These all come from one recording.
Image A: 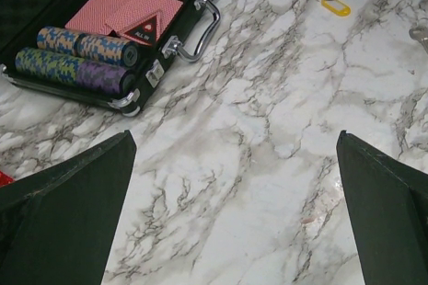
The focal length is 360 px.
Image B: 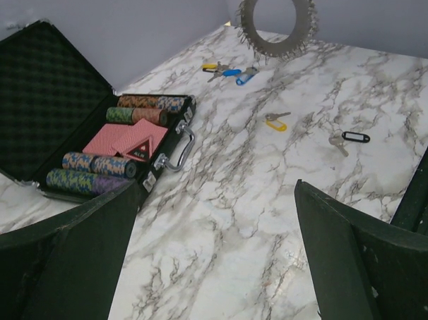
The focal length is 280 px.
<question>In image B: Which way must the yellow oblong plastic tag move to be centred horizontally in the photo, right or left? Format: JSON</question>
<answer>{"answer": "left"}</answer>
